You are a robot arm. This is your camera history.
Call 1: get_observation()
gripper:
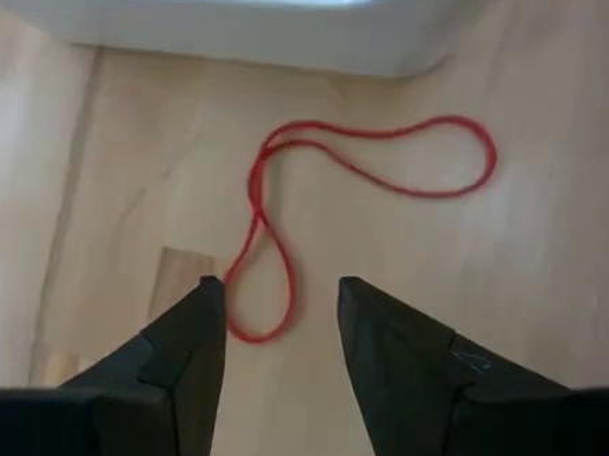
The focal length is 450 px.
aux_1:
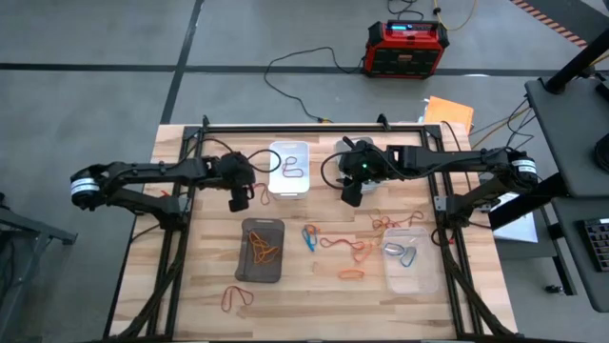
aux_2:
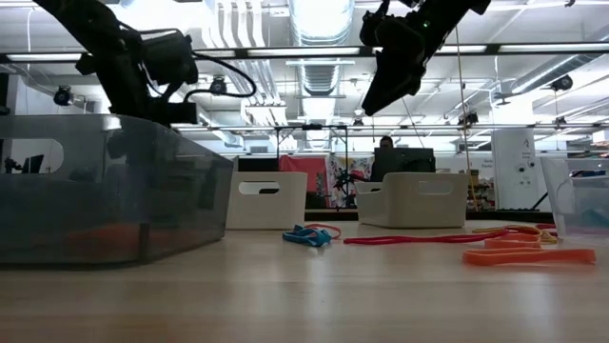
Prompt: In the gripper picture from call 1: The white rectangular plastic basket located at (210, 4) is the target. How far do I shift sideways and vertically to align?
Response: left by 1.9 cm, up by 6.8 cm

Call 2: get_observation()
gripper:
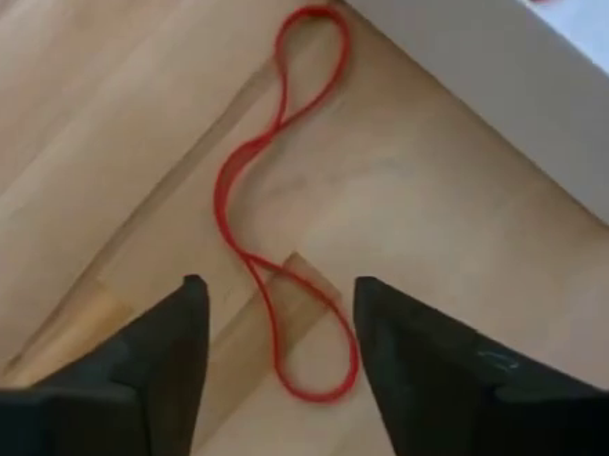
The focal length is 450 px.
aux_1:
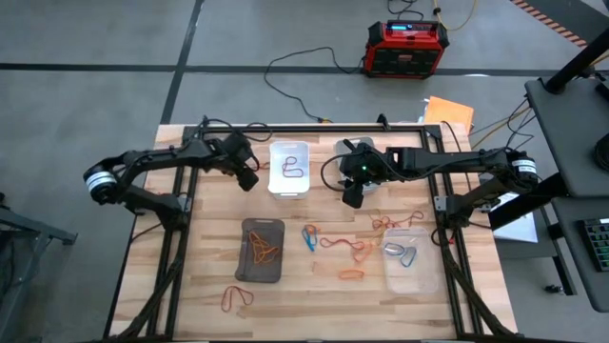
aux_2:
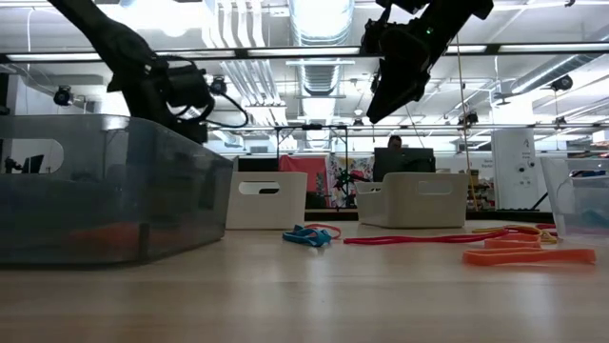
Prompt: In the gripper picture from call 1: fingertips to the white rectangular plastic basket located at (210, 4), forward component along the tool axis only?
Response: about 3.9 cm

